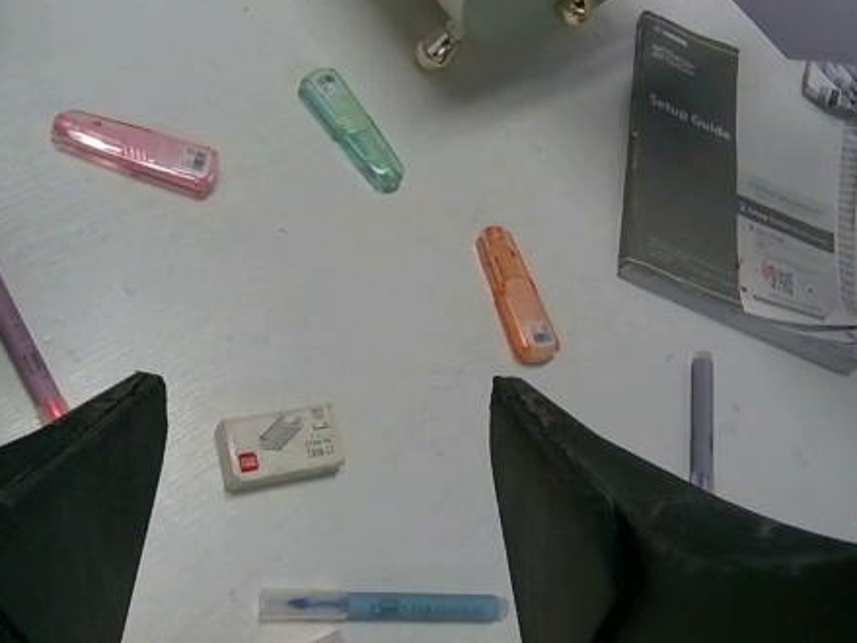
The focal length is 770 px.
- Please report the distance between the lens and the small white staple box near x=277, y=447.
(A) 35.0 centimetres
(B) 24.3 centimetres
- A
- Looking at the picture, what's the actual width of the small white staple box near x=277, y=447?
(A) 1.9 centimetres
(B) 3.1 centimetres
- B
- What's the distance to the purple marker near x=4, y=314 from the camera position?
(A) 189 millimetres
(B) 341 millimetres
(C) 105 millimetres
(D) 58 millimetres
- B
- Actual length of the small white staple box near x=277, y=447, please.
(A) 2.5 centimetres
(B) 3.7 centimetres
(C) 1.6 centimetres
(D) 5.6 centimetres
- D
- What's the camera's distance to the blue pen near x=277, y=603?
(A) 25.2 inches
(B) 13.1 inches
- B
